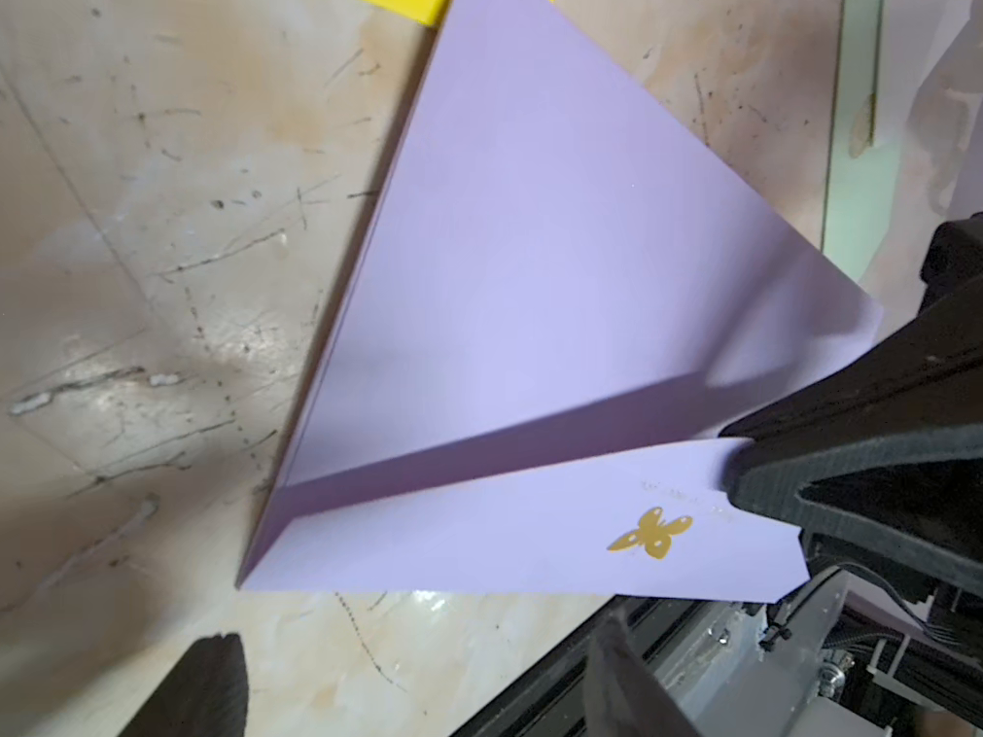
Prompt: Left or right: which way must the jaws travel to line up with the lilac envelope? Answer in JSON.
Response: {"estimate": "right"}

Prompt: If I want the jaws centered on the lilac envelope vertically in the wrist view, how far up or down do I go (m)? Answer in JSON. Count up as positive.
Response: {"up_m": 0.017}

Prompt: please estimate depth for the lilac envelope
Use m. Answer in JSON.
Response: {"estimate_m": 0.161}

